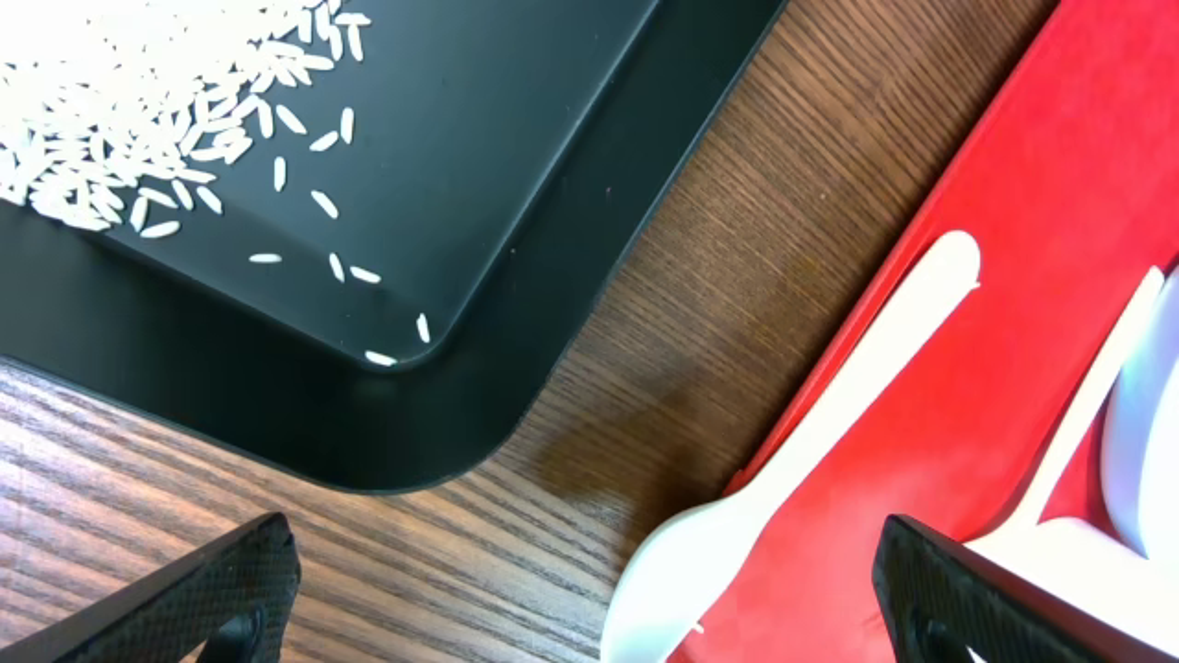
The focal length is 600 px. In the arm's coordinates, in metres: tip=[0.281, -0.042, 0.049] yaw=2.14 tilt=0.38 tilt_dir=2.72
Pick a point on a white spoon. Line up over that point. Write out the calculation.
White spoon: pixel (689, 558)
Going straight down, the gripper lands at: (510, 406)
Offset right in the picture ≈ 0.039 m
Offset up in the picture ≈ -0.036 m
Picture right, in the arm's axes = (cos(yaw), sin(yaw)) = (cos(2.14), sin(2.14)) = (-0.539, 0.842)
Picture up, in the arm's axes = (-sin(yaw), cos(yaw)) = (-0.842, -0.539)
Move = offset right × picture right + offset up × picture up = 0.039 × (-0.539, 0.842) + (-0.036) × (-0.842, -0.539) = (0.009, 0.052) m
Target = tip + move = (0.281, -0.042) + (0.009, 0.052) = (0.290, 0.010) m
Distance to move = √(0.009² + 0.052²) = 0.053 m
Lined up already (within 0.02 m)? 0.053 ≥ 0.02, so no
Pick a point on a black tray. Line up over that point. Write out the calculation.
Black tray: pixel (124, 328)
Going straight down, the gripper lands at: (510, 406)
Offset right in the picture ≈ -0.072 m
Offset up in the picture ≈ 0.031 m
Picture right, in the arm's axes = (cos(yaw), sin(yaw)) = (cos(2.14), sin(2.14)) = (-0.539, 0.842)
Picture up, in the arm's axes = (-sin(yaw), cos(yaw)) = (-0.842, -0.539)
Move = offset right × picture right + offset up × picture up = -0.072 × (-0.539, 0.842) + 0.031 × (-0.842, -0.539) = (0.013, -0.077) m
Target = tip + move = (0.281, -0.042) + (0.013, -0.077) = (0.294, -0.119) m
Distance to move = √(0.013² + (-0.077)²) = 0.078 m
Lined up already (within 0.02 m)? 0.078 ≥ 0.02, so no
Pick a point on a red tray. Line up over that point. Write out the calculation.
Red tray: pixel (1058, 186)
Going straight down, the gripper lands at: (510, 406)
Offset right in the picture ≈ 0.176 m
Offset up in the picture ≈ 0.056 m
Picture right, in the arm's axes = (cos(yaw), sin(yaw)) = (cos(2.14), sin(2.14)) = (-0.539, 0.842)
Picture up, in the arm's axes = (-sin(yaw), cos(yaw)) = (-0.842, -0.539)
Move = offset right × picture right + offset up × picture up = 0.176 × (-0.539, 0.842) + 0.056 × (-0.842, -0.539) = (-0.142, 0.118) m
Target = tip + move = (0.281, -0.042) + (-0.142, 0.118) = (0.139, 0.076) m
Distance to move = √((-0.142)² + 0.118²) = 0.185 m
Lined up already (within 0.02 m)? 0.185 ≥ 0.02, so no
